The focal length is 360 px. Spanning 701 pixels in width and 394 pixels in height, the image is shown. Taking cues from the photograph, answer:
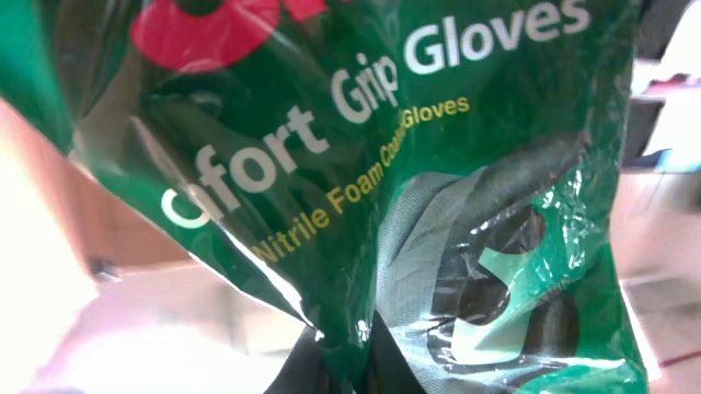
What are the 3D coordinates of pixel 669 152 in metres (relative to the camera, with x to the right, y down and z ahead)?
(0.354, -0.047, 0.386)

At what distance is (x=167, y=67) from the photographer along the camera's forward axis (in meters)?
0.079

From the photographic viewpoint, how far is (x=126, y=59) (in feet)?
0.262

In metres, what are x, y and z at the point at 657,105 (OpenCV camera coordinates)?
(0.302, -0.088, 0.342)

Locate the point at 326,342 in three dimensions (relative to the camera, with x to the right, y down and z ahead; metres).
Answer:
(-0.004, 0.031, 0.075)

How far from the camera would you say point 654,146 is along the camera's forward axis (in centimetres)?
37.2

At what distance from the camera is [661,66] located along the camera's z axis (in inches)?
12.53

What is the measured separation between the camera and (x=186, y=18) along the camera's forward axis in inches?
3.07

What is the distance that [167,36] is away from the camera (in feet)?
0.257

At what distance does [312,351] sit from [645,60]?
1.285 feet

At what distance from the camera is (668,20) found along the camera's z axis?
0.293 metres

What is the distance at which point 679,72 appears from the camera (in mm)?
329

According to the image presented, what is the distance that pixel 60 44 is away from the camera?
3.15 inches
